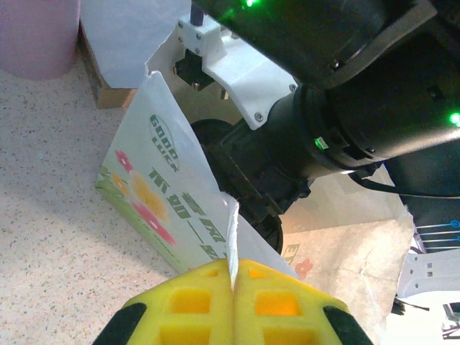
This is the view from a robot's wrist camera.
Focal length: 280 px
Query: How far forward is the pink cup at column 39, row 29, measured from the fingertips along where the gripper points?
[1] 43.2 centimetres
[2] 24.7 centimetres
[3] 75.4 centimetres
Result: 2
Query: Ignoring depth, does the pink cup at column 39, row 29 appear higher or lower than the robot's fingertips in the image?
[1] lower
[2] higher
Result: 2
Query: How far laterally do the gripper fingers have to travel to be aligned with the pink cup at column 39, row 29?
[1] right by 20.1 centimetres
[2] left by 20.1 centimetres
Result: 2
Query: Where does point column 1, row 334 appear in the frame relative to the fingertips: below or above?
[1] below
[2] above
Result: 1
